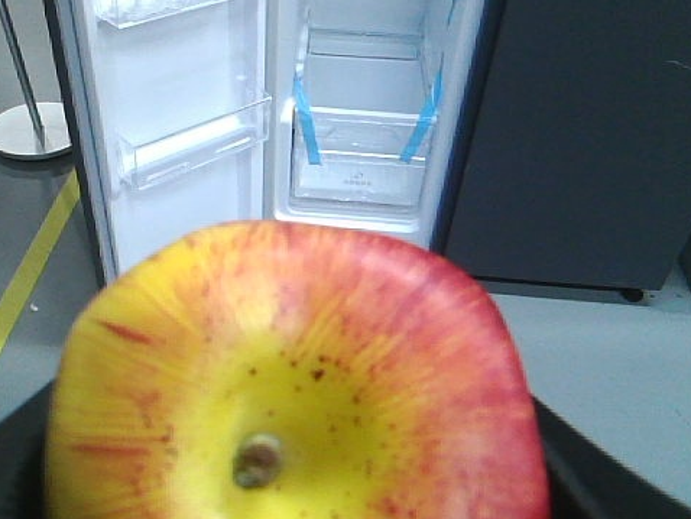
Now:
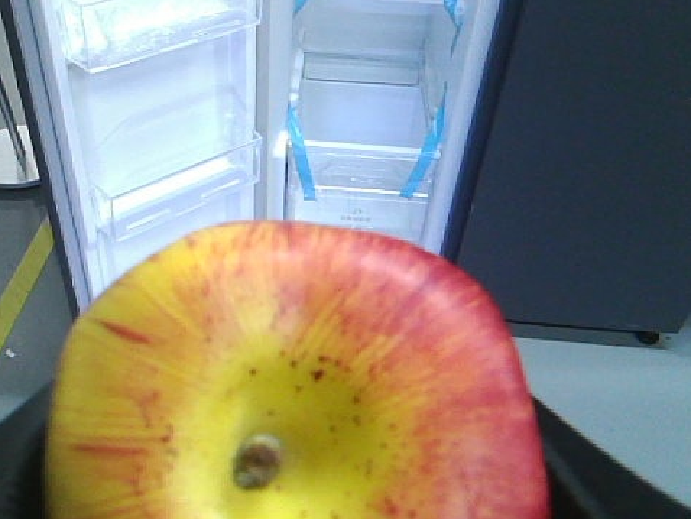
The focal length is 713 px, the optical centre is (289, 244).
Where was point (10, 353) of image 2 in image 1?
[34, 307]
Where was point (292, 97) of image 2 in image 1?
[298, 67]
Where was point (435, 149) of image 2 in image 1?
[433, 115]
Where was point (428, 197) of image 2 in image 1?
[426, 161]
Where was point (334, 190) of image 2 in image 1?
[337, 154]
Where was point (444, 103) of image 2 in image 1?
[441, 72]
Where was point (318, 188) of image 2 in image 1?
[322, 153]
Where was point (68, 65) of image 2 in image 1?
[98, 22]
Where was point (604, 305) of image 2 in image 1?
[591, 263]
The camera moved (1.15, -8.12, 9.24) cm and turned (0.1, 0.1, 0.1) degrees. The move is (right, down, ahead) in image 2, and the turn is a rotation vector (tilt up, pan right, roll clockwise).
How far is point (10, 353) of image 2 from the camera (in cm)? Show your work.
Same point in image 1: (34, 307)
Lens distortion: small
With the camera's turn undone = (34, 307) rotated by (-0.1, -0.1, -0.1) degrees = (33, 309)
Disparity in y = 309 - 353 = -44 px
Pixels from centre = 309 - 244 = 65 px
Depth = (focal length × move down - pixels from centre × move ahead) / disparity = (713 × (-8.12) - 65 × 9.24) / (-44) = (-5789.56 - 600.6) / (-44) = -6390.16 / (-44) = 145.2 cm
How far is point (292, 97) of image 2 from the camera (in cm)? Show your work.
Same point in image 1: (298, 67)
Lens distortion: small
With the camera's turn undone = (298, 67) rotated by (-0.1, -0.1, -0.1) degrees = (296, 68)
Disparity in y = 68 - 97 = -29 px
Pixels from centre = 68 - 244 = -176 px
Depth = (focal length × move down - pixels from centre × move ahead) / disparity = (713 × (-8.12) - (-176) × 9.24) / (-29) = (-5789.56 - (-1626.24)) / (-29) = -4163.32 / (-29) = 143.6 cm
